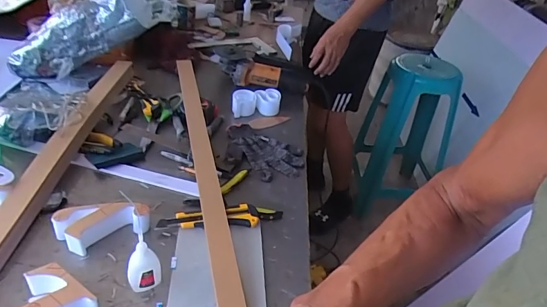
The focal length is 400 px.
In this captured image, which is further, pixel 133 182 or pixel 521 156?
pixel 133 182

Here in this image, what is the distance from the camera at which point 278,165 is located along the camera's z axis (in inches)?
33.27

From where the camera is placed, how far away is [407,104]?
162.7 cm

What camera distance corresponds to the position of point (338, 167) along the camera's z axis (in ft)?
5.561

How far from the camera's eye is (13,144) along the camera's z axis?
766 millimetres

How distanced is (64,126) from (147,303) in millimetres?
410

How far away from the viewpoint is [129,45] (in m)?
1.064

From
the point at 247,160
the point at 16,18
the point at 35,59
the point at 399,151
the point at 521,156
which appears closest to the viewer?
the point at 521,156

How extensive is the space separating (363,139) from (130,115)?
1356 millimetres

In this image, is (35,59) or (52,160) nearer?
(52,160)

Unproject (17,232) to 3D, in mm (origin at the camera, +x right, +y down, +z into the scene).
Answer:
(-390, 121, 609)

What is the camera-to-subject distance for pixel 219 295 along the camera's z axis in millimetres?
564

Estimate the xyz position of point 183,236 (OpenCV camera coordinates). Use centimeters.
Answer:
(-14.7, 13.6, 65.2)

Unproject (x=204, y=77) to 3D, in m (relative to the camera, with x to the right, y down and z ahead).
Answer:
(-0.193, -0.214, 1.118)

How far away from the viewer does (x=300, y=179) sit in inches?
32.34

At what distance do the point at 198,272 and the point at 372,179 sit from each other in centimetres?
131.1

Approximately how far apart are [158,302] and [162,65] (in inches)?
29.64

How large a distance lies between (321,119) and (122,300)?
3.386 ft

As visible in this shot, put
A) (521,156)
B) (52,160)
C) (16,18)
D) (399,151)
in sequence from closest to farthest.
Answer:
(521,156), (52,160), (16,18), (399,151)

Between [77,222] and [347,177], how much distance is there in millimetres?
1296

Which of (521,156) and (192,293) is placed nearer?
(521,156)

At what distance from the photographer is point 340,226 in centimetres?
174.5

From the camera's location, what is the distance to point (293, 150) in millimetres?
889
